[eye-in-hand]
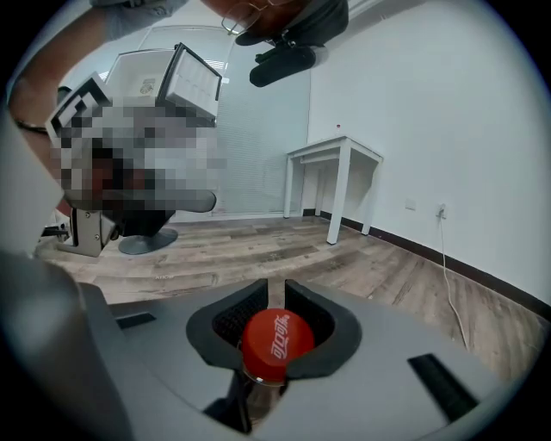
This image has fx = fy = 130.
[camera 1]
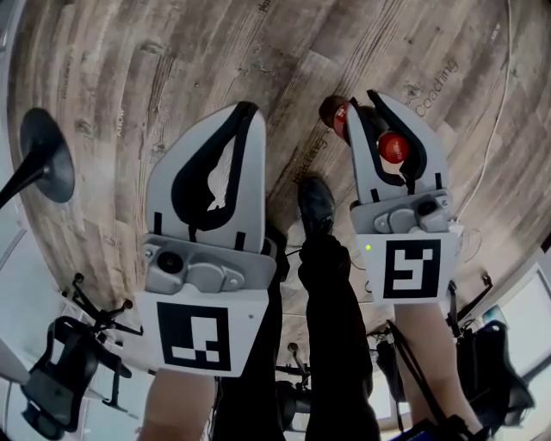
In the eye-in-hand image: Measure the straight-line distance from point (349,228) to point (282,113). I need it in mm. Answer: 1462 millimetres
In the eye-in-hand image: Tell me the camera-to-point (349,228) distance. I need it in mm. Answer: 1246 millimetres
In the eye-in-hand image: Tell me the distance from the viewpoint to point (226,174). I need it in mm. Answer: 1182 millimetres
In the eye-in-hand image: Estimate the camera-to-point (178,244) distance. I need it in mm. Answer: 686 millimetres
